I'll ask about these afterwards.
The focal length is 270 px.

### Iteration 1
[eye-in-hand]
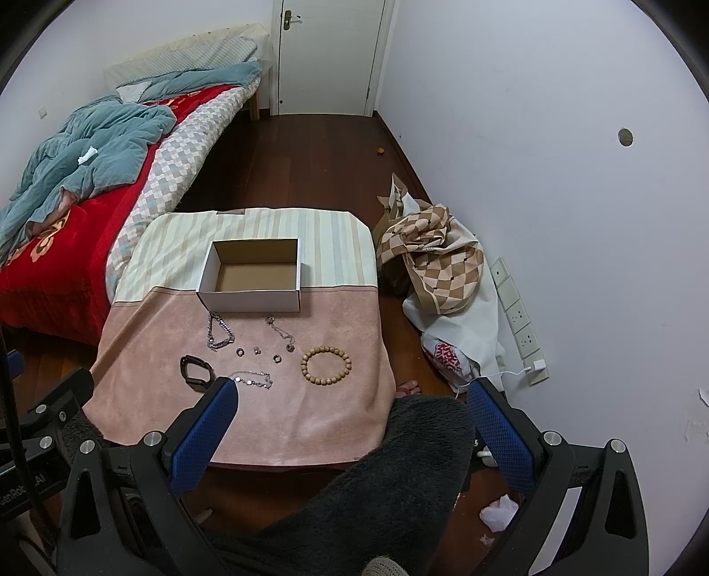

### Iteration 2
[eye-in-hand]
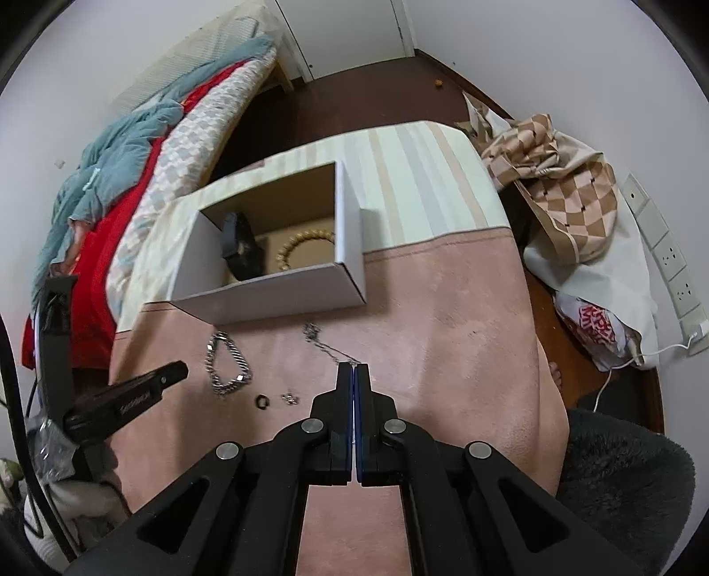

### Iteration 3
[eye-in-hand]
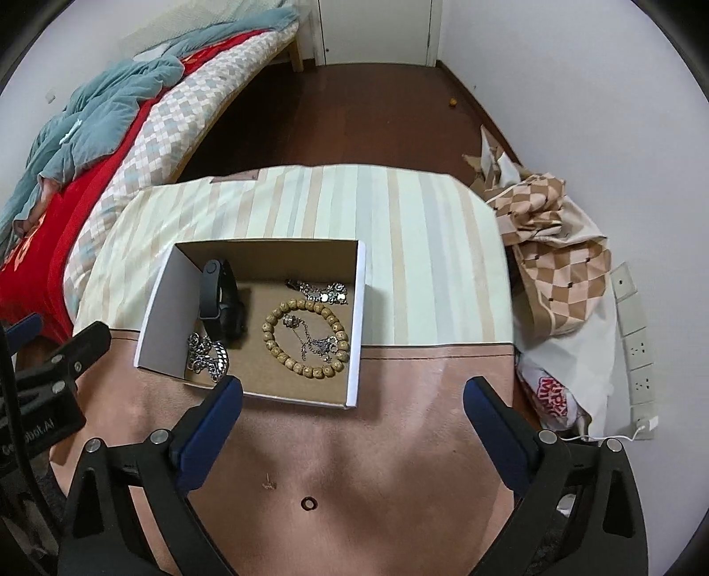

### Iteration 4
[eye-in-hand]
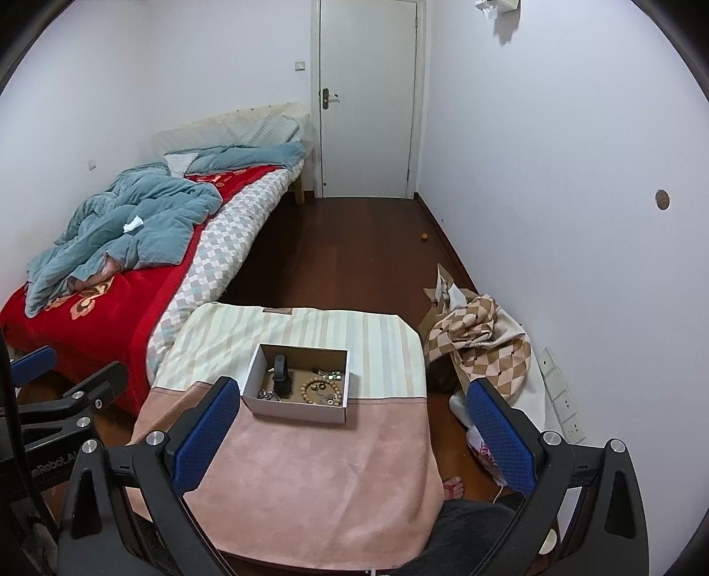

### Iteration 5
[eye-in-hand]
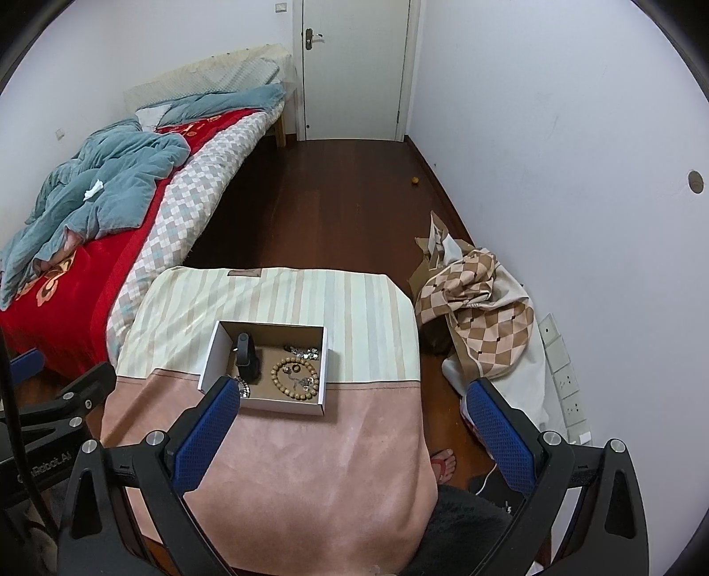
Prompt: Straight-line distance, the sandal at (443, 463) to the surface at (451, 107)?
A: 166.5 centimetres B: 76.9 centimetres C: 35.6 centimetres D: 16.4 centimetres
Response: A

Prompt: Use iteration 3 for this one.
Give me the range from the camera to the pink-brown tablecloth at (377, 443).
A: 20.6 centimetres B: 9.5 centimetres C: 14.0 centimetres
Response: A

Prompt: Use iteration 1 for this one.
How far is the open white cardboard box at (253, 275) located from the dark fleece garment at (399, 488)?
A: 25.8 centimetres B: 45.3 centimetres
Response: B

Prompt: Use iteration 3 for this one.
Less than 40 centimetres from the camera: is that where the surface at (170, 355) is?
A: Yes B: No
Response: A

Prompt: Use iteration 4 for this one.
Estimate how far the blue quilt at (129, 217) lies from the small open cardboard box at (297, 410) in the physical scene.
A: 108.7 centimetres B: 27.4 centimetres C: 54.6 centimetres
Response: A

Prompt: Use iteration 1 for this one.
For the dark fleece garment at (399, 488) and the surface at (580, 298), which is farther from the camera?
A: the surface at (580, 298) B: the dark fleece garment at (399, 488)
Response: A

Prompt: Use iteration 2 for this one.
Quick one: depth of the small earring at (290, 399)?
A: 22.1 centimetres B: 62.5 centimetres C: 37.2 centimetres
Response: A

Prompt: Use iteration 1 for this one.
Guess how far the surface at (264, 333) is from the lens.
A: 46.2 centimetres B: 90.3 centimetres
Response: A

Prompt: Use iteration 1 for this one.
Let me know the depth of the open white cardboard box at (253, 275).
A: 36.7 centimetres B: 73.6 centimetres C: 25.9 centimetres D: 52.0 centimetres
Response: D

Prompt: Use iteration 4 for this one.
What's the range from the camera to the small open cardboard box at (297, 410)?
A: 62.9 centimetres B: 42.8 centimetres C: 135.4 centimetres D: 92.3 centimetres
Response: B

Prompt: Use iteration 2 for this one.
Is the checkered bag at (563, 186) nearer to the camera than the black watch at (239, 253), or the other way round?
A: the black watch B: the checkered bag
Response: A

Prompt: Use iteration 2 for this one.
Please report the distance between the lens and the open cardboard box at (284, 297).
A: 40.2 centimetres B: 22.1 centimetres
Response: B

